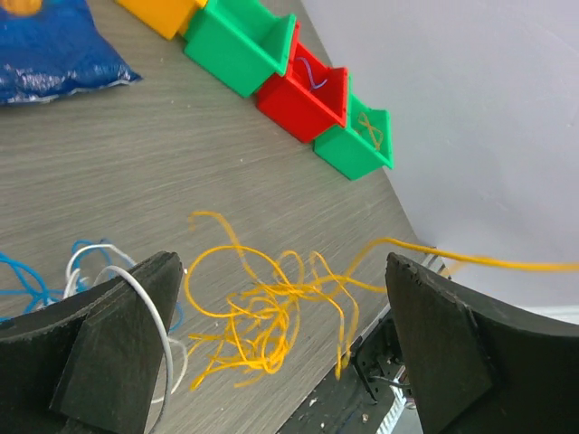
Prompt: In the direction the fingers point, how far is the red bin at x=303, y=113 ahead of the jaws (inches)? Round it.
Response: Around 14 in to go.

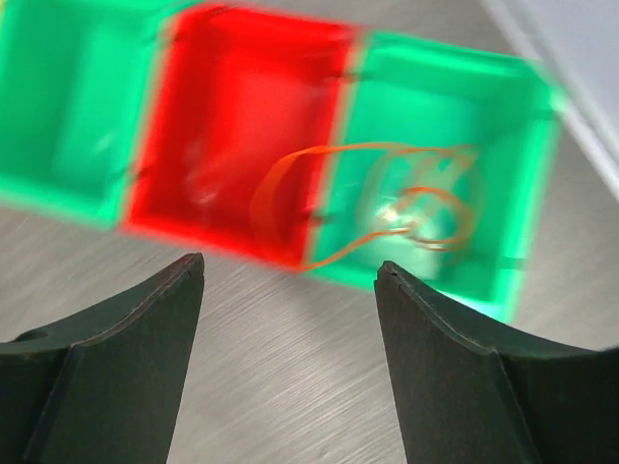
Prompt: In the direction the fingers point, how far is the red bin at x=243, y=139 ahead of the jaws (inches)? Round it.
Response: Around 7 in to go.

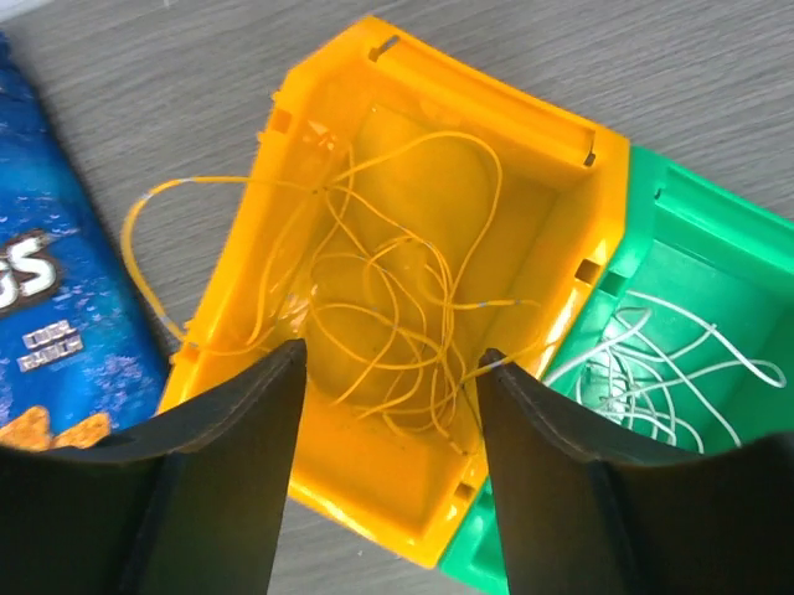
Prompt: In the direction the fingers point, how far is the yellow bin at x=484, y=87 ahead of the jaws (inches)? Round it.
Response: Around 4 in to go.

